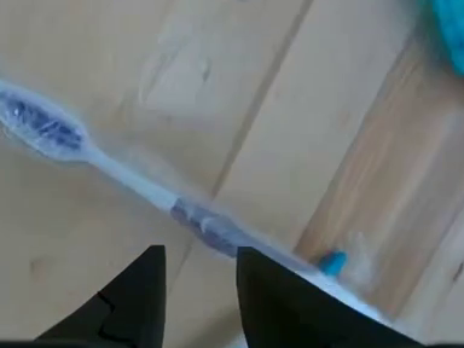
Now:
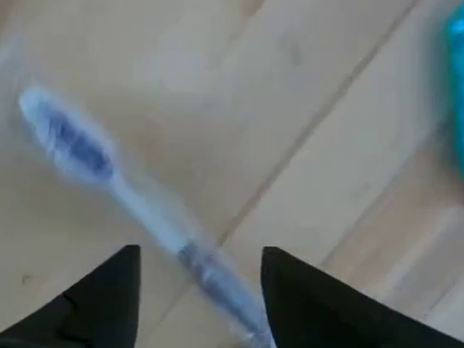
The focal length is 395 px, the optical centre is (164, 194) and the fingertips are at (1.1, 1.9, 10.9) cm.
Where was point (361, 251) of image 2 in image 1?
[364, 174]
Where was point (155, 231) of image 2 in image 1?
[143, 194]
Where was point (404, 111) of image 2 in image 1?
[375, 21]
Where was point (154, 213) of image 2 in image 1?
[139, 176]
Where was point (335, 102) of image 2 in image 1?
[297, 29]
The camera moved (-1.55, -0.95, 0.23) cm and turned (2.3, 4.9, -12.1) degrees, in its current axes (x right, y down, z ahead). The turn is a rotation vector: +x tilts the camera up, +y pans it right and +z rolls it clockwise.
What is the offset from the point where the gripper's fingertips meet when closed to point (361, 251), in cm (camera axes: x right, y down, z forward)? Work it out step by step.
Same point in image 1: (364, 174)
Lens distortion: small
Corrected for the turn = (364, 174) rotated by (-2.3, -4.9, 12.1) degrees = (322, 228)
Parallax in x = 322 - 361 = -39 px
Pixels from centre = 322 - 164 = 158 px
Depth = (focal length * move right - pixels from centre * move ahead) / parallax = (395 * (-1.55) - 158 * 0.23) / (-39) = (-612.25 - 36.34) / (-39) = -648.59 / (-39) = 16.6 cm
Right of the camera = (x - centre x) * depth / focal length = (361 - 164) * 16.6 / 395 = 8.3 cm
Down from the camera = (y - centre y) * depth / focal length = (251 - 194) * 16.6 / 395 = 2.4 cm
Offset = (right, down, depth) - fingertips = (8.3, 2.4, 16.6) - (1.1, 1.9, 10.9) = (7.2, 0.5, 5.7) cm
Between the fingers? no
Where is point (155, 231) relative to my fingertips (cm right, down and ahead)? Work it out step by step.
Same point in image 1: (143, 194)
Lens distortion: small
Corrected for the turn = (143, 194) rotated by (-2.3, -4.9, 12.1) degrees = (108, 202)
Parallax in x = 108 - 155 = -47 px
Pixels from centre = 108 - 164 = -56 px
Depth = (focal length * move right - pixels from centre * move ahead) / parallax = (395 * (-1.55) - (-56) * 0.23) / (-47) = (-612.25 - (-12.88)) / (-47) = -599.37 / (-47) = 12.8 cm
Right of the camera = (x - centre x) * depth / focal length = (155 - 164) * 12.8 / 395 = -0.3 cm
Down from the camera = (y - centre y) * depth / focal length = (231 - 194) * 12.8 / 395 = 1.2 cm
Offset = (right, down, depth) - fingertips = (-0.3, 1.2, 12.8) - (1.1, 1.9, 10.9) = (-1.4, -0.7, 1.9) cm
Between the fingers? no
